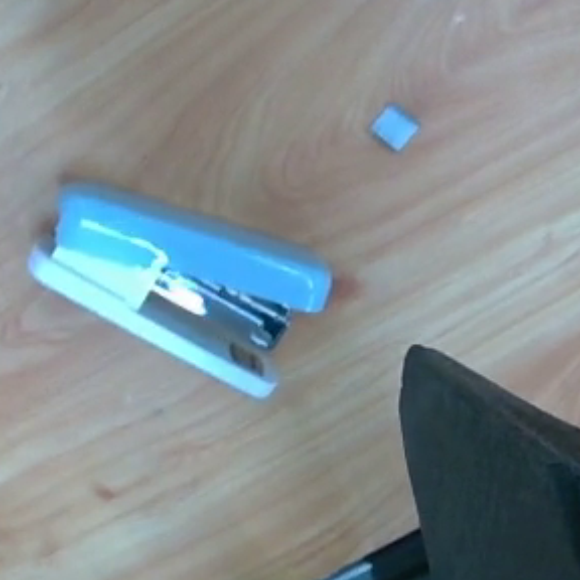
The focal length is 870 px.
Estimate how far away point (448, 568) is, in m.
0.122
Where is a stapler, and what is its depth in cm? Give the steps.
Pixel: (198, 282)
Endpoints: (59, 212), (286, 325)
Span in pixels = √((286 − 59)² + (325 − 212)²) = 254 px
Real span ≈ 9.2 cm
Depth = focal length × real span ÷ span in pixels = 870 × 9.2 ÷ 254 = 31.5 cm
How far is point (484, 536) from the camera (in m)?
0.110
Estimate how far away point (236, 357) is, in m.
0.324
